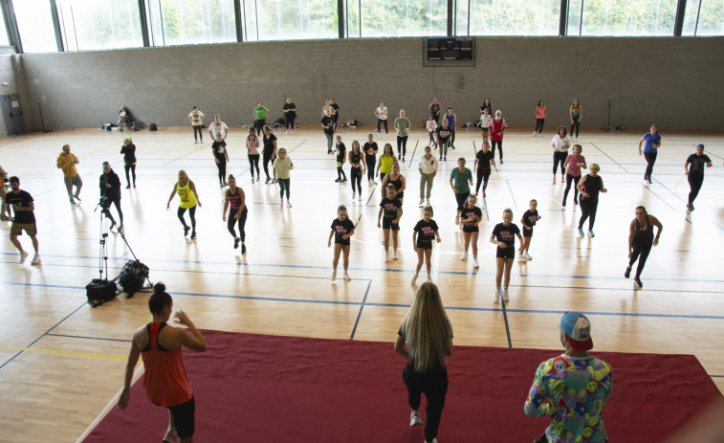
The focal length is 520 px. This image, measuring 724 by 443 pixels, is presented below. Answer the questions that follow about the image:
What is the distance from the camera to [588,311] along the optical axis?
8.74 metres

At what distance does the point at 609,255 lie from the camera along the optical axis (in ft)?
36.2

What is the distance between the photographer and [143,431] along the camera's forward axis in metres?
6.08

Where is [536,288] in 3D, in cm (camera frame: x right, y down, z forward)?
(320, 123, 962)

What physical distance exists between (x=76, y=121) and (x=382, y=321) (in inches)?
1174

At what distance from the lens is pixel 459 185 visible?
12.3 meters

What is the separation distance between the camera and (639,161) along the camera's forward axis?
64.8 feet

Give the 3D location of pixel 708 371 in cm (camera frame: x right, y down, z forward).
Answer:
(466, 202, 704)

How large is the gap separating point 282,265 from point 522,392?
583 centimetres

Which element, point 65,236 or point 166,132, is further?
point 166,132

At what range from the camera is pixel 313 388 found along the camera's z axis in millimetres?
6742

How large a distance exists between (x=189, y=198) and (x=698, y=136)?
24.1 meters

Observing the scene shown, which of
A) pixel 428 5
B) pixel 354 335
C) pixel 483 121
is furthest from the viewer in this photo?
pixel 428 5

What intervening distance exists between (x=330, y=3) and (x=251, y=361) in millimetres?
23827

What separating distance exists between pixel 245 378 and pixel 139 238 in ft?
23.2

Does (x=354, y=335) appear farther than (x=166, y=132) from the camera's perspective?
No

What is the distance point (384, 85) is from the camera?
28.0 meters

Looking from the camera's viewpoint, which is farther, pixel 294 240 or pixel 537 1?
pixel 537 1

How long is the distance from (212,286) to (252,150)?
25.2 ft

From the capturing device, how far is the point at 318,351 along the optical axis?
25.0 feet

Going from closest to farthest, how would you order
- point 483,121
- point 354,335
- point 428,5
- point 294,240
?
point 354,335
point 294,240
point 483,121
point 428,5

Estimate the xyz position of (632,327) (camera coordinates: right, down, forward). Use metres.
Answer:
(4.24, 1.66, 8.20)

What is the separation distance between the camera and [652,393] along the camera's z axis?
650cm
